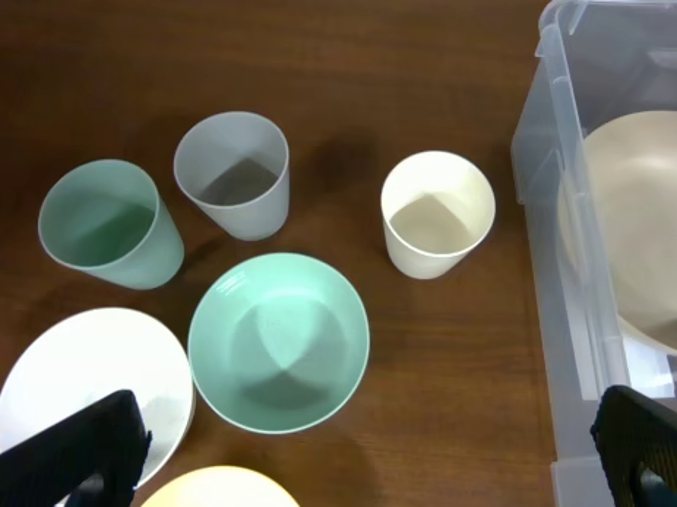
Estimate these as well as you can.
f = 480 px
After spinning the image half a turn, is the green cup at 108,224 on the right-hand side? Yes
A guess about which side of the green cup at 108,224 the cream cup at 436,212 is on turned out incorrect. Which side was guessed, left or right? Left
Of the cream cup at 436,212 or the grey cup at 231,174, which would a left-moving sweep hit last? The grey cup
